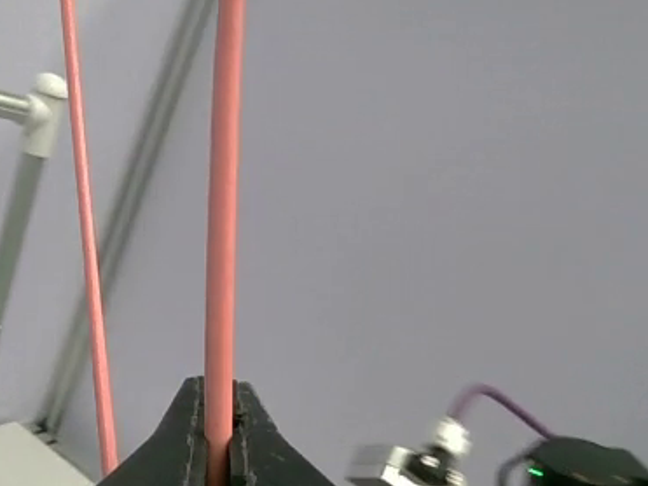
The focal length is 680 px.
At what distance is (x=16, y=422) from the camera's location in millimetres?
983

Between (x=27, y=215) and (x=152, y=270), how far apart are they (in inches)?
17.05

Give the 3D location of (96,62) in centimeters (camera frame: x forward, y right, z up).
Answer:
(83.6, -28.1, 22.3)

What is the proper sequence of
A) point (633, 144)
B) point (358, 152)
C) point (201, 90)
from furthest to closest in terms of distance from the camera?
point (201, 90) > point (358, 152) > point (633, 144)

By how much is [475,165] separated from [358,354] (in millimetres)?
262

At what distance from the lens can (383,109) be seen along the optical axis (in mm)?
850

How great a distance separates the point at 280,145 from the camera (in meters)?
0.90

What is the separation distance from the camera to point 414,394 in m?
0.83

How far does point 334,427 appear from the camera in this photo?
34.08 inches

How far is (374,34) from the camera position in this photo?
856 mm

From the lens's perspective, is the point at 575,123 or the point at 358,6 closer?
the point at 575,123

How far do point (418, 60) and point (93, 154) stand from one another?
0.43m

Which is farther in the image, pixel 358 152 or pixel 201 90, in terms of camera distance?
pixel 201 90

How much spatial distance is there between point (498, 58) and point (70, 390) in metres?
0.77

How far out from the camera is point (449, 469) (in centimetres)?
38.2

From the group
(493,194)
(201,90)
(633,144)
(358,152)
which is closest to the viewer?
(633,144)

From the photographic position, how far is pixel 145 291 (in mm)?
981

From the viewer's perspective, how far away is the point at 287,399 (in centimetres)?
89.2

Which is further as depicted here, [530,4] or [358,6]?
[358,6]

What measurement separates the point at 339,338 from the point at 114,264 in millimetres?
371

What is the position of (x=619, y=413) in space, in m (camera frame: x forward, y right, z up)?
(0.747, 0.310, -0.182)

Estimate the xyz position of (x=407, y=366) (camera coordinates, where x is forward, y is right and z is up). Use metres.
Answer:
(0.832, 0.100, -0.150)

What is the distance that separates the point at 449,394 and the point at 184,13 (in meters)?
0.61
